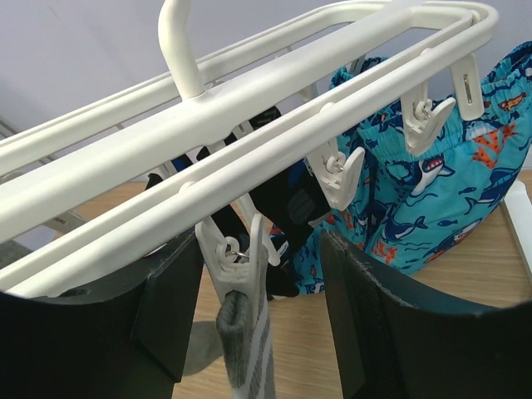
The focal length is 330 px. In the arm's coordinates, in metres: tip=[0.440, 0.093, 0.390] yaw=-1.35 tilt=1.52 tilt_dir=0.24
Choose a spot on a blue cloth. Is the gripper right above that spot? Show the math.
Blue cloth: pixel (416, 205)
Going straight down, the gripper lands at: (261, 238)
Gap right in the picture ≈ 0.091 m
Gap up in the picture ≈ 0.092 m
Picture right, in the arm's axes = (cos(yaw), sin(yaw)) = (cos(-1.35), sin(-1.35)) = (0.219, -0.976)
Picture up, in the arm's axes = (-sin(yaw), cos(yaw)) = (0.976, 0.219)
Move = gap right × picture right + gap up × picture up = 0.091 × (0.219, -0.976) + 0.092 × (0.976, 0.219) = (0.110, -0.069) m
Target = tip + move = (0.440, 0.093) + (0.110, -0.069) = (0.550, 0.024) m
Distance to move = √(0.110² + (-0.069)²) = 0.130 m
Lined up (within 0.02 m)? 0.130 ≥ 0.02, so no
